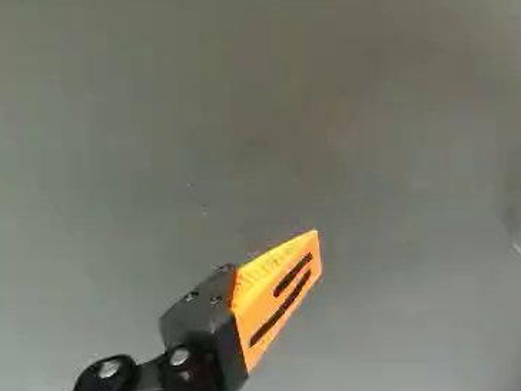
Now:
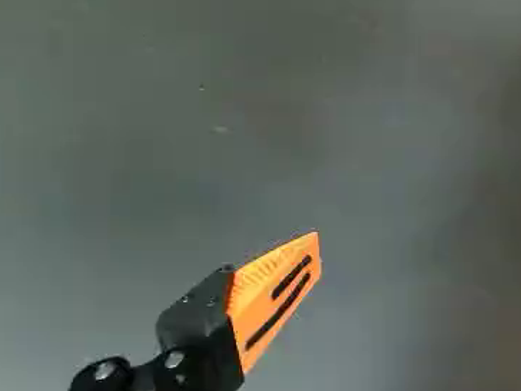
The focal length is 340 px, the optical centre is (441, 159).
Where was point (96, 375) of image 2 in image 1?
on the gripper
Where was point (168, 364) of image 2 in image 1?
on the gripper
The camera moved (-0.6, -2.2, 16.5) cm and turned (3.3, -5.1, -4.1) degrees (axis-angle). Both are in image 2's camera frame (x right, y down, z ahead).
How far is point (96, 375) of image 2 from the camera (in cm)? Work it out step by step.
Same point in image 1: it moves with the camera, so can't triangulate
Depth by eye ≈ 9.4 cm
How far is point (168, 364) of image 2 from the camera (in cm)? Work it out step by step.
Same point in image 1: it moves with the camera, so can't triangulate
Depth by eye ≈ 9.8 cm
